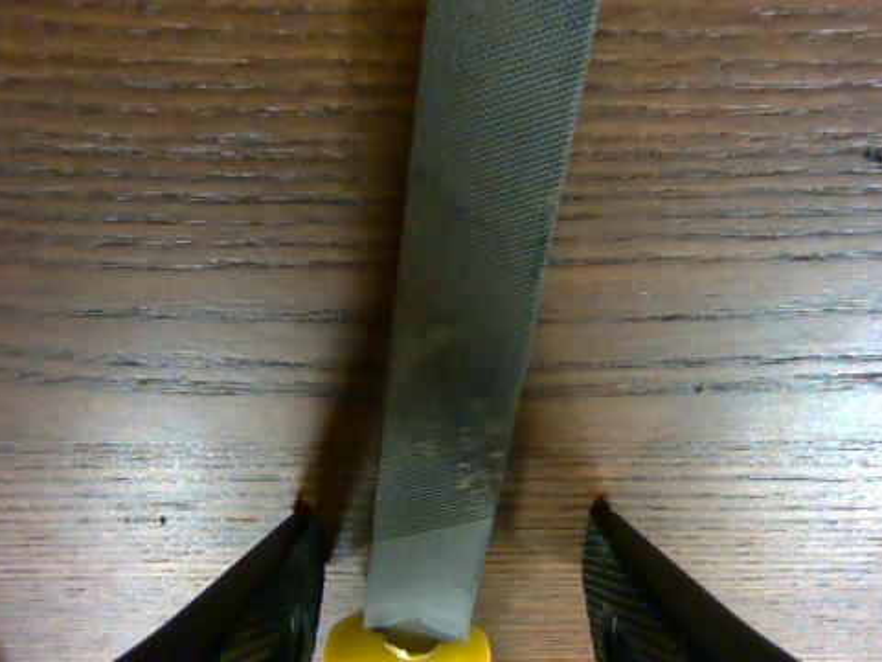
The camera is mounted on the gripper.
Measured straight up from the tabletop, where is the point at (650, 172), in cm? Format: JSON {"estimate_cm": 0.0}
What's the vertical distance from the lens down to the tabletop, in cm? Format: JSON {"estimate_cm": 6.3}
